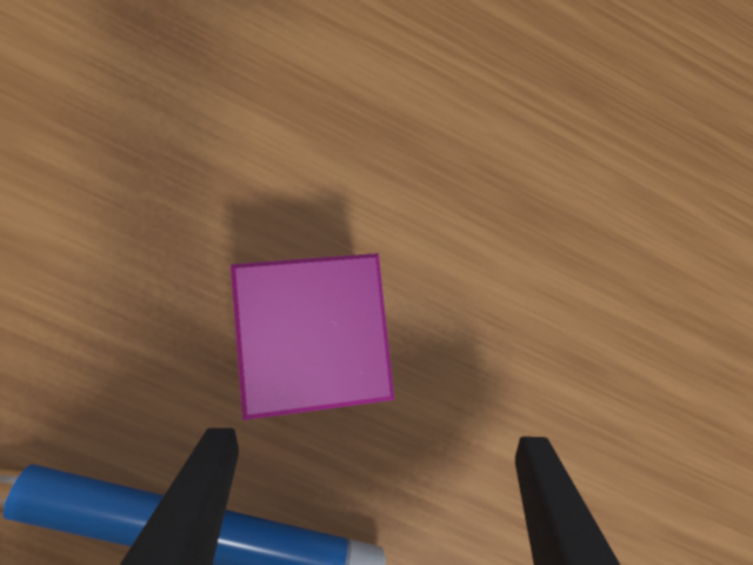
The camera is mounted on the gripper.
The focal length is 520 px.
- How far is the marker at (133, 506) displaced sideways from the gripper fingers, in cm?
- 5.7 centimetres left.
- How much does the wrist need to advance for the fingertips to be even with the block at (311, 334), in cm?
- 0.7 centimetres.
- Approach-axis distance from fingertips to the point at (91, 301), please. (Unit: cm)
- 2.9 centimetres from the fingertips.
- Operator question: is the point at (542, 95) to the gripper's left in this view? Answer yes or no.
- No
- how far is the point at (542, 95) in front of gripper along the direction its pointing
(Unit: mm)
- That'd be 95 millimetres.
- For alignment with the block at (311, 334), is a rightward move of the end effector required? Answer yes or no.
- No
